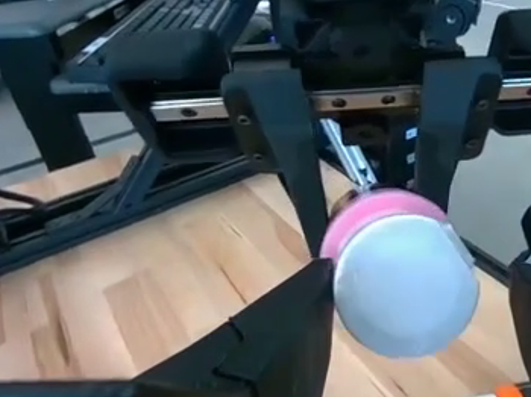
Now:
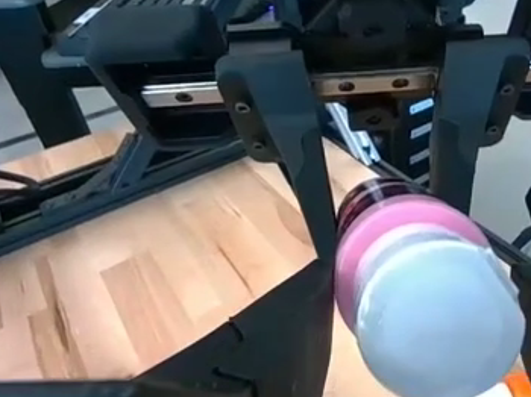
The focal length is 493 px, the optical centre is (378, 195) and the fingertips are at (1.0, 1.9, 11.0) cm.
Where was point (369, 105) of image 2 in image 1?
[361, 121]
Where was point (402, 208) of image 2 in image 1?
[384, 198]
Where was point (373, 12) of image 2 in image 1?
[362, 36]
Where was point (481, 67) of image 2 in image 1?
[456, 83]
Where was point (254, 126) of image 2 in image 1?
[254, 137]
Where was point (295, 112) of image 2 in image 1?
[292, 123]
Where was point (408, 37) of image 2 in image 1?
[394, 58]
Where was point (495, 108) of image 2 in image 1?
[471, 121]
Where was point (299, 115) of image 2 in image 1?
[296, 126]
